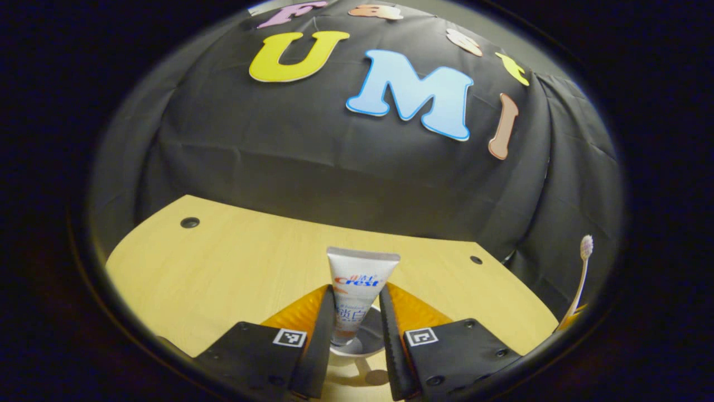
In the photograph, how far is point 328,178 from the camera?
1.486ft

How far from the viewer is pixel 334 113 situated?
384 millimetres

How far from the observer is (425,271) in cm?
40.3

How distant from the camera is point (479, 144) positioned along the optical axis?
17.56 inches

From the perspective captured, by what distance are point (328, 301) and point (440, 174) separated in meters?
0.49

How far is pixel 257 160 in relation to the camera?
412mm

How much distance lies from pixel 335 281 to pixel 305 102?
0.45m

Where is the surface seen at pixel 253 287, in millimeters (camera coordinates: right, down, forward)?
(-166, 149, 227)

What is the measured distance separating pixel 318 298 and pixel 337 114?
434 mm

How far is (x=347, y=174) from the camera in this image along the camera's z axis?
453 millimetres

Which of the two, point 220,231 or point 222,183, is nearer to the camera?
point 220,231

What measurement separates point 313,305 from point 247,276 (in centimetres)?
22.4

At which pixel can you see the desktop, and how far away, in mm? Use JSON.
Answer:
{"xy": [234, 262], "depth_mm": 260}

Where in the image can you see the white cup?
(357, 345)

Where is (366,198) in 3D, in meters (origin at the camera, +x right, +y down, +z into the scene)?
(0.029, -0.025, 0.489)

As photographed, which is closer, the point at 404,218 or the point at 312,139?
the point at 312,139

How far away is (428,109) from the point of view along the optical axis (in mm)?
386

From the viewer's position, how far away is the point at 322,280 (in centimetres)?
29.8
